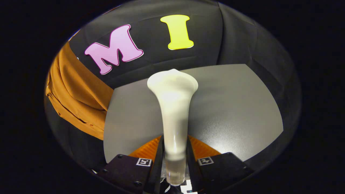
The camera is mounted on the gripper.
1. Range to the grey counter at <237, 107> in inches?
Approx. 6.3 inches.
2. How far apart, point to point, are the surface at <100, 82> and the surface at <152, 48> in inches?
Approx. 15.2 inches.
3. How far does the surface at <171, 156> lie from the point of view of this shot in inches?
Approx. 4.1 inches.
